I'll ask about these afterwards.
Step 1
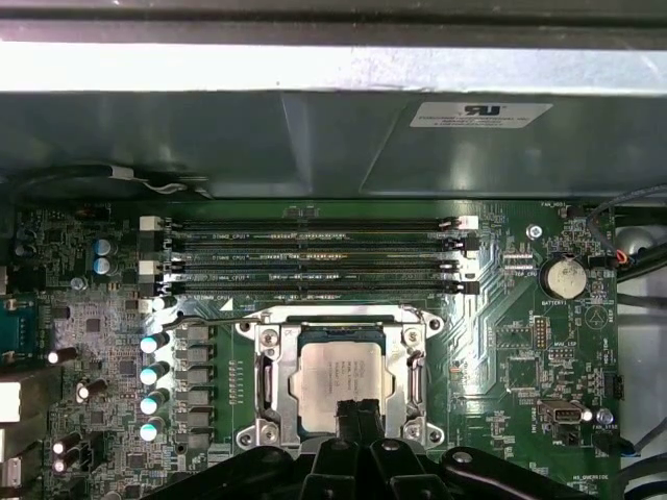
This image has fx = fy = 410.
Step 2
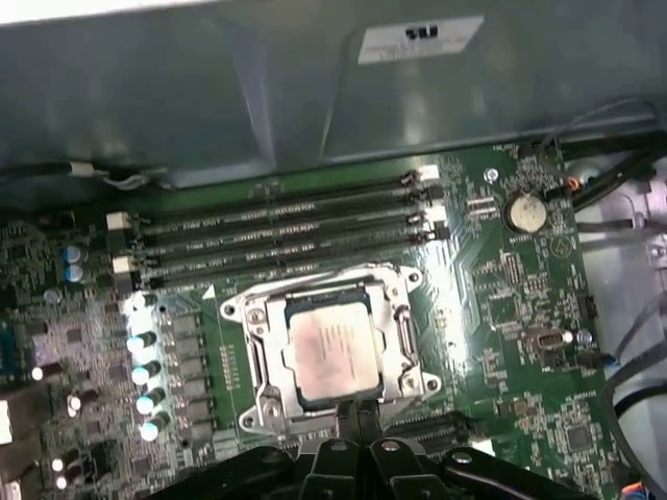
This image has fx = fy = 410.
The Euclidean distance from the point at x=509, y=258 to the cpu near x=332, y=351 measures 10.8 cm.
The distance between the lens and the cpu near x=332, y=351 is 20.3 cm.
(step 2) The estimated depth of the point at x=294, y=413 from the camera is 20.2 cm.
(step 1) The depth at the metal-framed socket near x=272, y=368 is 20.1 cm.
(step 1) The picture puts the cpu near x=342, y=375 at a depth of 20.0 cm.
